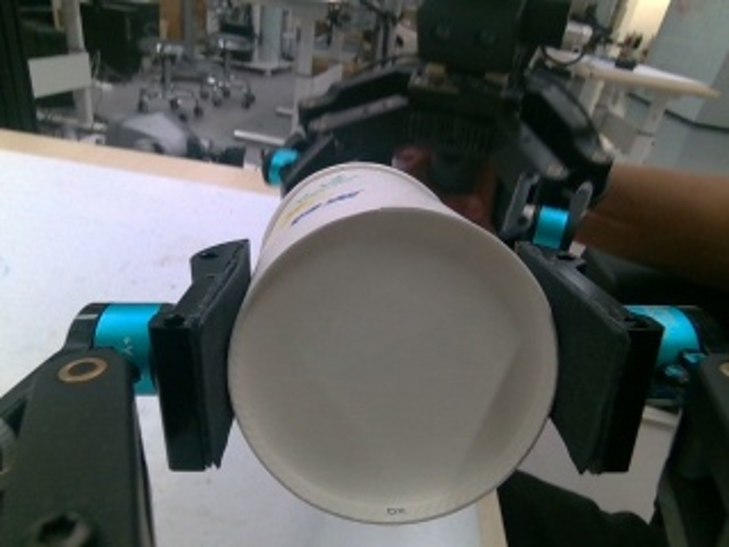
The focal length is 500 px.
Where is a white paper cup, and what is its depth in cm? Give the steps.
Pixel: (392, 347)
Opposite edges: (342, 516), (445, 209)
Size in the image = sqrt((445 - 342)^2 + (516 - 209)^2) = 324 px
Physical size: about 5.6 cm
Distance from the camera = focal length * physical size / size in the image = 500 * 5.6 / 324 = 8.6 cm
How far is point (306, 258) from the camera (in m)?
0.082
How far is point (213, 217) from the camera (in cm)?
45.0
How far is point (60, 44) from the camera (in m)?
2.323
